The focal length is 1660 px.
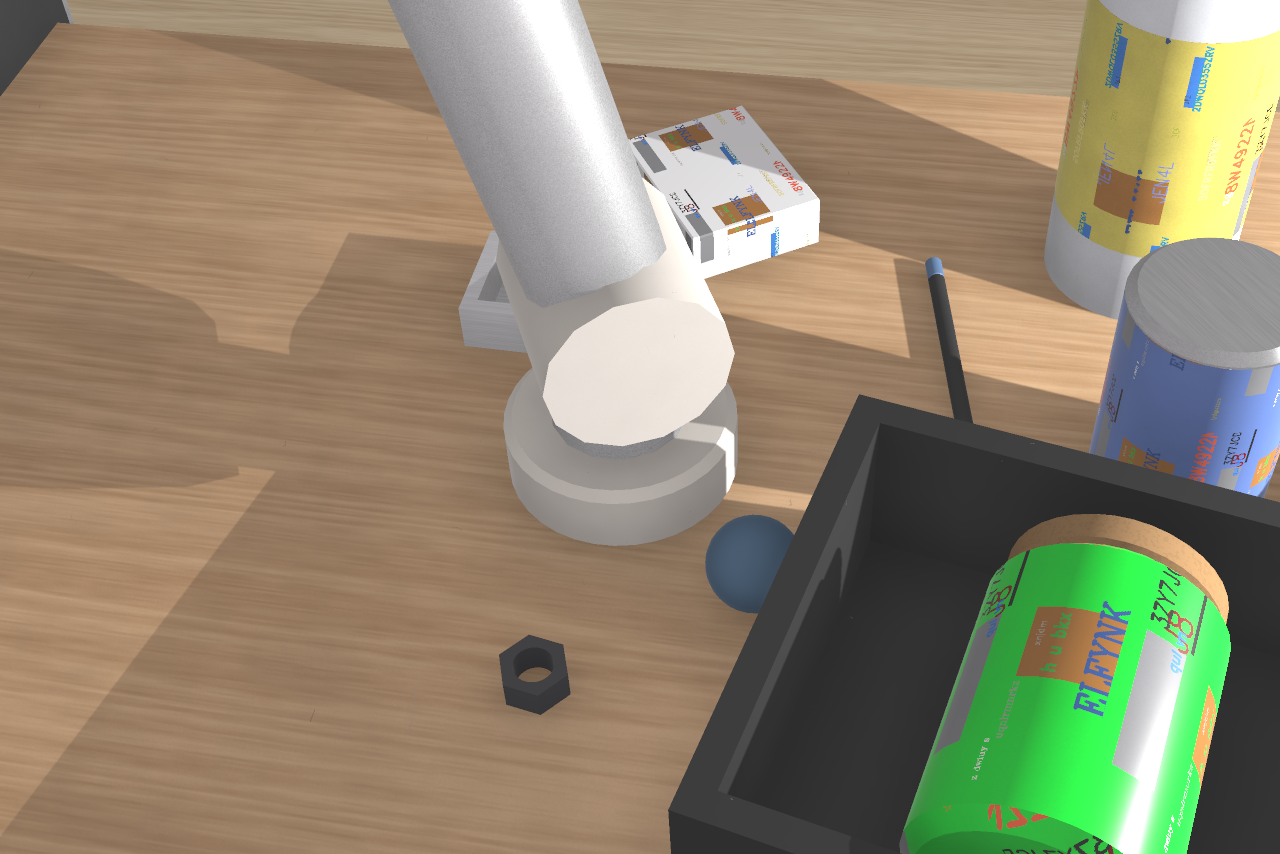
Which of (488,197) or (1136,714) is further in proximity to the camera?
(488,197)

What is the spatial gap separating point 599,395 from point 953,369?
0.646 feet

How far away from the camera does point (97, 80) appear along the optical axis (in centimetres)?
96.6

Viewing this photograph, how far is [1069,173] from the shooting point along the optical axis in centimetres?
76.2

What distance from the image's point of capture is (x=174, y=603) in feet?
2.281

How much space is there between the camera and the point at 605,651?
0.668 metres

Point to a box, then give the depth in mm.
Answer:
[729, 190], 823 mm

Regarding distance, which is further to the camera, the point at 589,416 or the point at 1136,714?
the point at 589,416

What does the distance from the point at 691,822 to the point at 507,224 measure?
223mm

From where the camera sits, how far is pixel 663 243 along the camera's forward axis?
0.640m

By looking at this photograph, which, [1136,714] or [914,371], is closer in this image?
[1136,714]

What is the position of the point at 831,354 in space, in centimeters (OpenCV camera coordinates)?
(9.0, -3.4, 78.0)

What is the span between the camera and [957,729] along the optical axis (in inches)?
21.67

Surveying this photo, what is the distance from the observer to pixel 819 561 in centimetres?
60.1

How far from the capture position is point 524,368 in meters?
0.783

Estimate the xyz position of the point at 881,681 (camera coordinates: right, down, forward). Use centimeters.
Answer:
(9.5, 10.0, 64.8)

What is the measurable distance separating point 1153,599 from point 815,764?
0.466 ft

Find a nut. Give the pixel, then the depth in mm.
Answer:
(530, 658), 659 mm

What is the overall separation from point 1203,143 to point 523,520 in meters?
0.334
